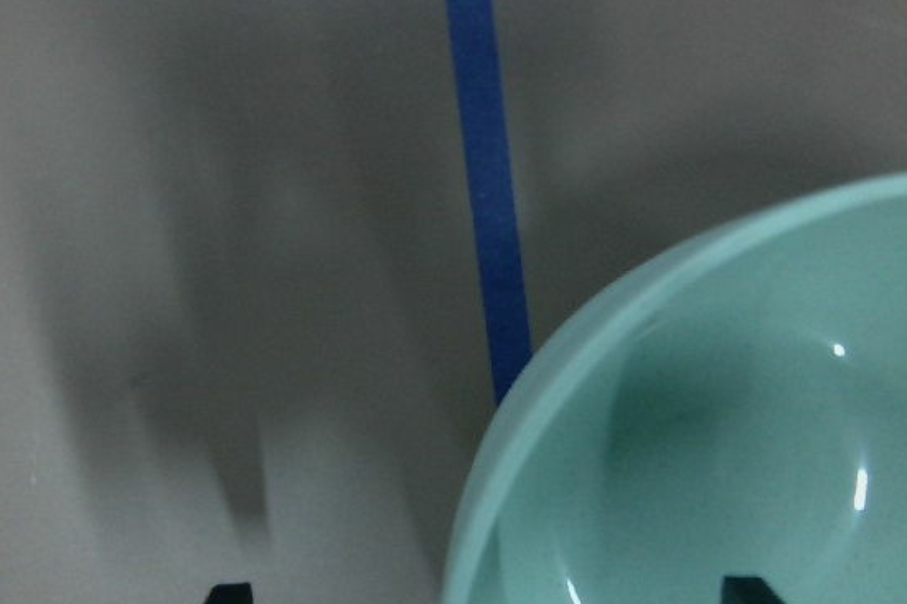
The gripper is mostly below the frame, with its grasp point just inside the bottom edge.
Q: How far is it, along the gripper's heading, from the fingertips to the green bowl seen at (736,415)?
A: Looks like 0.7 in.
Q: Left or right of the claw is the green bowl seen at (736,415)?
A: Right, no doubt.
